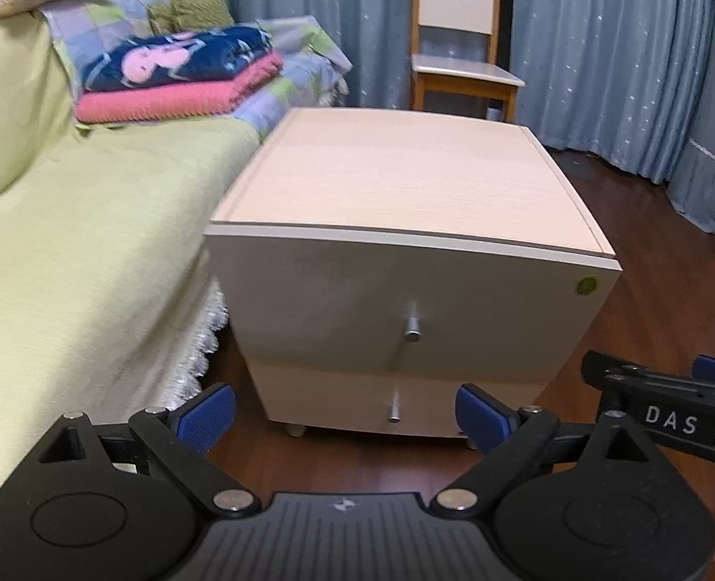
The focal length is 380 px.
- What depth would a depth sensor at the camera report for the spot at (376,422)? (Unit: inches) Return JSON.
- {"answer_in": 23.0}
- Does the camera see the spot at (395,232) from a shorter distance than the spot at (570,552)? Return JSON.
- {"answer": false}
- Which is at less depth: the spot at (414,204) or the spot at (128,148)? Return JSON.
- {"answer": "spot at (414,204)"}
- Please tell me the depth of the spot at (599,82) as seen from the camera. (Unit: inches) Return JSON.
- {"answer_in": 52.2}
- Measure the spot at (414,204) to the spot at (376,422), straight line. (Unit: inches) Return JSON.
- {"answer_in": 14.5}
